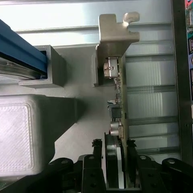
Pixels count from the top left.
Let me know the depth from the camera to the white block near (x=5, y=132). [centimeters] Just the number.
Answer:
5.4
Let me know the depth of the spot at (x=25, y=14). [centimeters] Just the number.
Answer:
20.5
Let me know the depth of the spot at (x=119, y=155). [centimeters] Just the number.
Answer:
11.8
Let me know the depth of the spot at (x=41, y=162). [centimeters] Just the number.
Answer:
5.7
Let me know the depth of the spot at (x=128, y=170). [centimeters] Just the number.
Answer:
11.7
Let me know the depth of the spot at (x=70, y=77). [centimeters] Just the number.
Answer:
19.8
